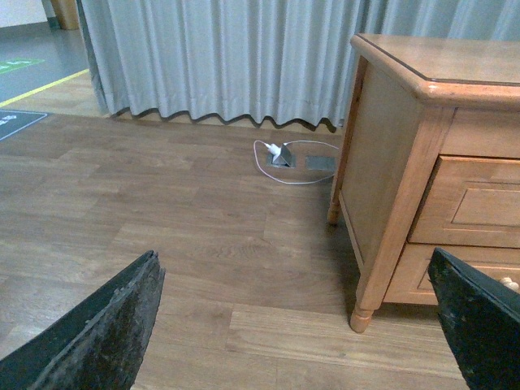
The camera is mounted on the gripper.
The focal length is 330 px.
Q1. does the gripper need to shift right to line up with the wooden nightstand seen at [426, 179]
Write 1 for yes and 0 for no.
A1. 1

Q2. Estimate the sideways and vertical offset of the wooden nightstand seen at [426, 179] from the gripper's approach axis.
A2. You'd move 0.219 m to the right and 0.129 m down.

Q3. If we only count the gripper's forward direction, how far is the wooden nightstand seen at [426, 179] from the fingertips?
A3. About 0.316 m, forward only.

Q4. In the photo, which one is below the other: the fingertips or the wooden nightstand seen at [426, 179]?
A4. In the photo, the fingertips are below the wooden nightstand seen at [426, 179].

